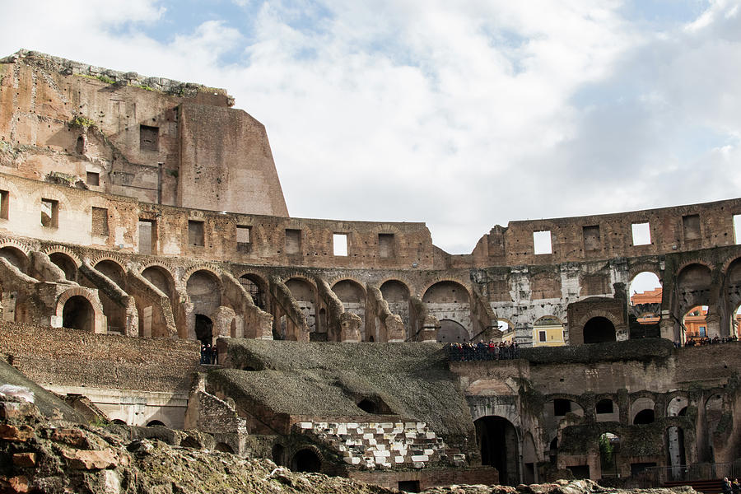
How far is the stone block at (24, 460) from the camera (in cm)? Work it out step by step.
Opposite edges: (12, 458), (36, 458)
Real size ≈ 38.0 cm
Size in pixels = 36 - 12 = 24 px
Focal length ≈ 1020 px
Distance from the camera = focal length * real size / size in pixels = 1020 * 38.0 / 24 = 1615.0 cm
